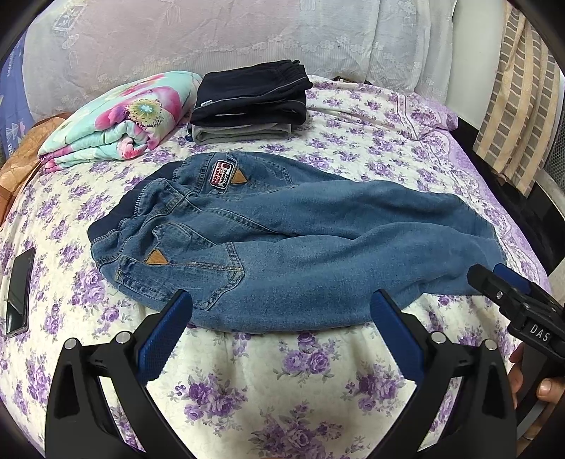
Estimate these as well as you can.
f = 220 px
Along the camera's viewing axis, the spot at (194, 318) is 162 millimeters out.
Of the jeans near (303, 254) and the bed near (317, 381), the one farther from the camera is the jeans.
The distance between the lens and the spot at (436, 93) is 629 millimeters.
Of the spot at (247, 148) and the spot at (349, 260), the camera is farther from the spot at (247, 148).
The distance from the camera to the spot at (301, 415) comes out to 130 millimeters.
In camera coordinates, the spot at (242, 408) has a depth of 133 millimeters.
